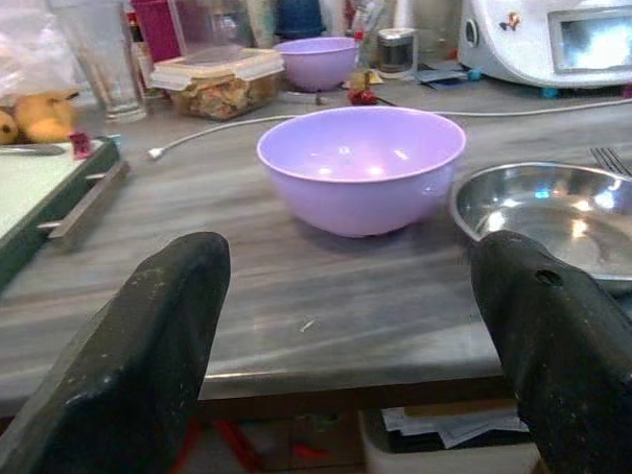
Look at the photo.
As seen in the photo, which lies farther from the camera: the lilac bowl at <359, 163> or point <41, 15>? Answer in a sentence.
From the camera's viewpoint, the farther of the lilac bowl at <359, 163> and point <41, 15> is point <41, 15>.
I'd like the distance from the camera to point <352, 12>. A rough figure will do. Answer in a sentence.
From the viewpoint of this photo, point <352, 12> is 71 centimeters away.
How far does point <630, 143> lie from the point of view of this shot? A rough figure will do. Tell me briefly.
Measured from the camera, point <630, 143> is 40 centimeters away.
